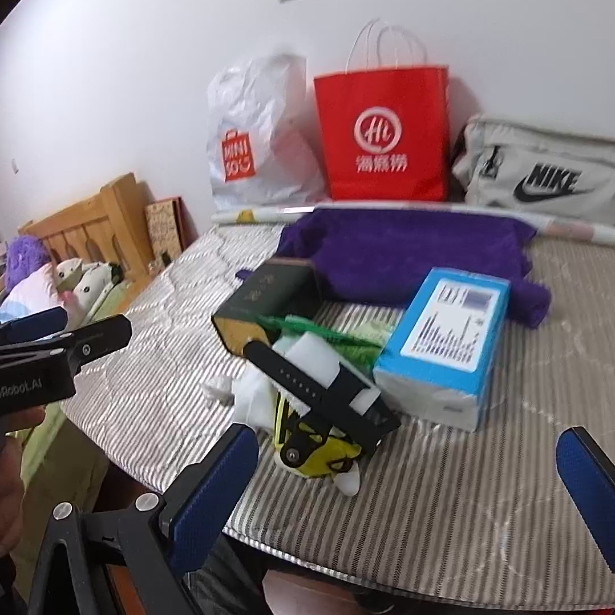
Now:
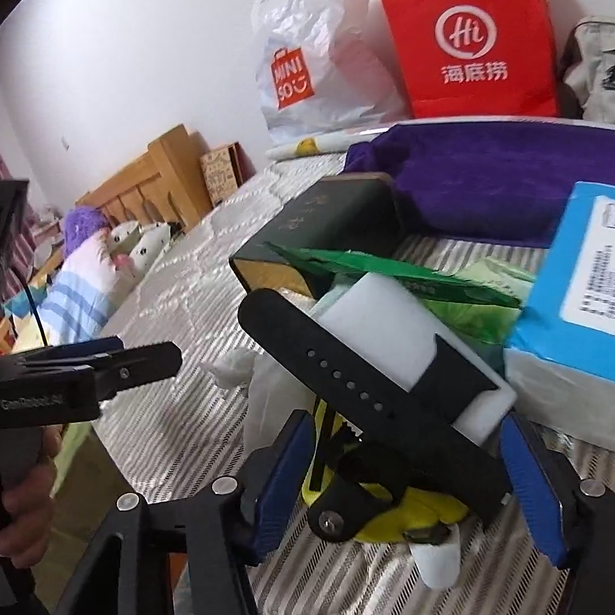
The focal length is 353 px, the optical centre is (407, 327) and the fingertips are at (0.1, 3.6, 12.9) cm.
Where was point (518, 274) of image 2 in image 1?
[389, 328]
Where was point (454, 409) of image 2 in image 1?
[349, 397]
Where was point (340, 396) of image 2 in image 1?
[296, 390]
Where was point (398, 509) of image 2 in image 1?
[326, 448]
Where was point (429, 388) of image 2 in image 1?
[336, 387]
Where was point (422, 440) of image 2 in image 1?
[335, 412]
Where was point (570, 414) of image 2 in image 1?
[409, 400]
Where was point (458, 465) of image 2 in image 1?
[353, 425]
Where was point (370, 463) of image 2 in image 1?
[311, 423]
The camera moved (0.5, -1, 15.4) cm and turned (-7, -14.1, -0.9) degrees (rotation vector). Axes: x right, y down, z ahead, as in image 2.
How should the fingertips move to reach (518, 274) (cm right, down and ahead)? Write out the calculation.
Match in image 1: (389, 328)
Lens distortion: too large to triangulate
Depth ≈ 20.2 cm
Right of the camera ≈ 6.6 cm
Down from the camera ≈ -3.1 cm
From the fingertips = (right, down, depth) - fingertips = (6.6, -3.1, 20.2) - (0.1, 3.6, 12.9) = (6.5, -6.7, 7.3) cm
Between the fingers? no
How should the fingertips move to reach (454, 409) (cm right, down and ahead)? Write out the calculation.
Match in image 1: (349, 397)
Lens distortion: small
Corrected for the turn = (349, 397) rotated by (7, 14.1, 0.9) degrees = (436, 352)
Shift in y = 352 - 409 = -57 px
Pixels from centre = 352 - 327 = 25 px
Depth = (focal length * move down - pixels from centre * move ahead) / shift = (353 * (-1) - 25 * 15.4) / (-57) = (-353 - 385) / (-57) = -738 / (-57) = 12.9 cm
Right of the camera = (x - centre x) * depth / focal length = (454 - 407) * 12.9 / 353 = 1.7 cm
Down from the camera = (y - centre y) * depth / focal length = (409 - 327) * 12.9 / 353 = 3.0 cm
From the fingertips = (right, down, depth) - fingertips = (1.7, 3.0, 12.9) - (0.1, 3.6, 12.9) = (1.6, -0.6, 0.0) cm
Between the fingers? yes
